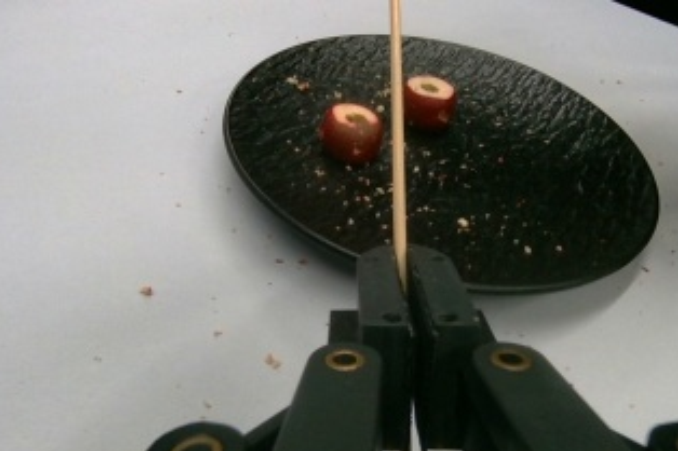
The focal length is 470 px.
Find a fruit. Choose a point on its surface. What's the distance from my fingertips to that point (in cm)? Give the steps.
Where the fingertips would meet: at (392, 290), depth ≈ 11.4 cm
Fruit: at (350, 132), depth ≈ 21.2 cm
Ahead = object depth - fingertip depth = 21.2 - 11.4 = 9.8 cm
Right of the fingertips ≈ -1.0 cm
Down from the fingertips ≈ -6.5 cm
Total distance = √(ahead² + right² + down²) = √(9.8² + (-1.0)² + (-6.5)²) = 11.8 cm
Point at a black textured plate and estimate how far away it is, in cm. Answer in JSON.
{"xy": [532, 188], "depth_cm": 22.8}
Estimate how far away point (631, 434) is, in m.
0.155
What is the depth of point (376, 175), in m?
0.218
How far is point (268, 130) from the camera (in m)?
0.219
